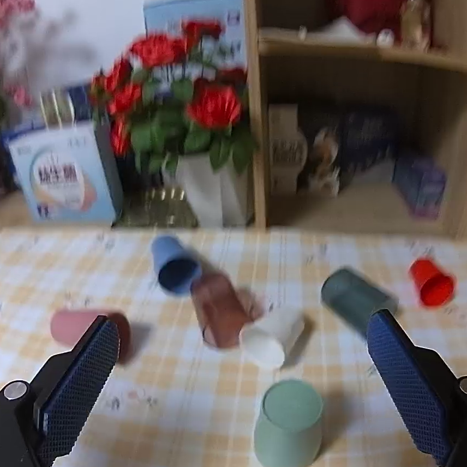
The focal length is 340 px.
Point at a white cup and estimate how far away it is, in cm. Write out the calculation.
Location: (283, 319)
Opposite edges: (253, 362), (286, 307)
Apparent span = sqrt((286 - 253)^2 + (362 - 307)^2) = 64 px
Real span ≈ 8.3 cm
Distance = focal length * real span / apparent span = 340 * 8.3 / 64 = 44.1 cm
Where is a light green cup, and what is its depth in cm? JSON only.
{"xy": [292, 406], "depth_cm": 25.5}
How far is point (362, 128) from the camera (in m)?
0.79
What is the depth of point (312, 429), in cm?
24.2
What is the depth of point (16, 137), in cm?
89.2
